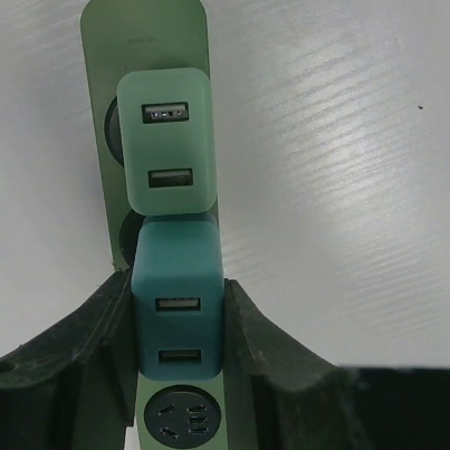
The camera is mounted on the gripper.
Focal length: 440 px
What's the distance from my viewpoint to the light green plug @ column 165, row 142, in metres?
about 0.12m
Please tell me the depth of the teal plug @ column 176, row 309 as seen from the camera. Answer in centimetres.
about 12cm
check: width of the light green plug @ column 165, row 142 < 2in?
yes
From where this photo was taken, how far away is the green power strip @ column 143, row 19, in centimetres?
about 15cm
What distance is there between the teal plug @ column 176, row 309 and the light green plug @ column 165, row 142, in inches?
about 2in
